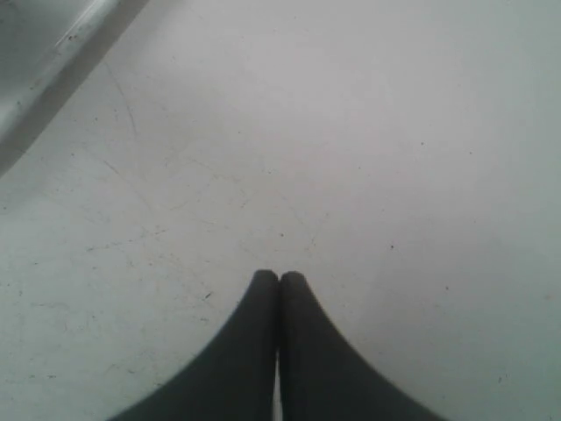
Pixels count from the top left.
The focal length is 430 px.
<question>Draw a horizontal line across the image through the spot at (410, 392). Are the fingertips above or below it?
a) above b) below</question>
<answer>a)</answer>
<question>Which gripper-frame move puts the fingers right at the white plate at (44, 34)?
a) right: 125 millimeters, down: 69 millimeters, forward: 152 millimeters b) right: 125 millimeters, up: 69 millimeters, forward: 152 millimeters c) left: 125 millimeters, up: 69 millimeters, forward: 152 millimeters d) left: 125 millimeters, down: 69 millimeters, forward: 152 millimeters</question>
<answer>c)</answer>
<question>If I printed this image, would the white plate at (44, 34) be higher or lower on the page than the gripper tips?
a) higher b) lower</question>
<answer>a)</answer>
